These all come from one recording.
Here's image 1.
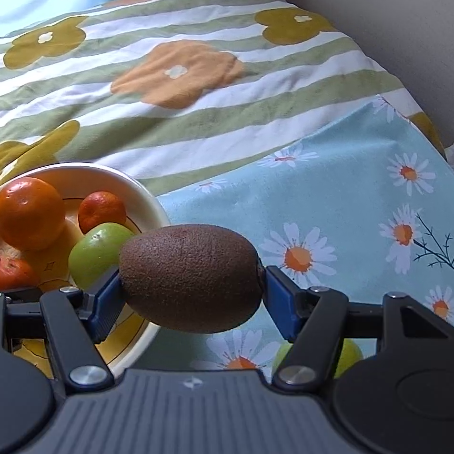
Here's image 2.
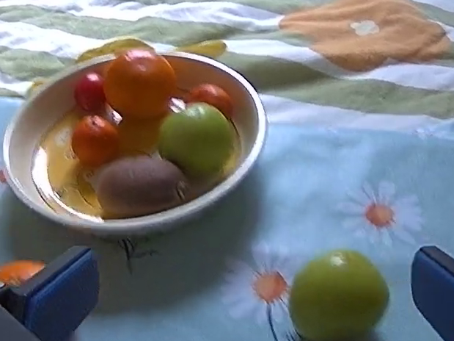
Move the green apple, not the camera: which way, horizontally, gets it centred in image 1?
right

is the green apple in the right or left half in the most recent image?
right

